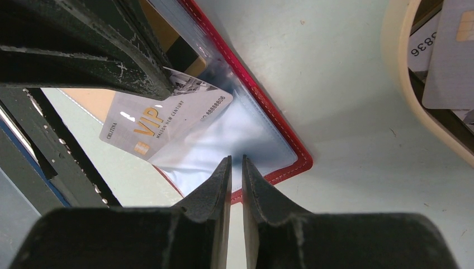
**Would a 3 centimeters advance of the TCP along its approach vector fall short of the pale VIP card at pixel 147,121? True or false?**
False.

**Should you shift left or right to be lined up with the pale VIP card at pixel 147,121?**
From what I can see, left.

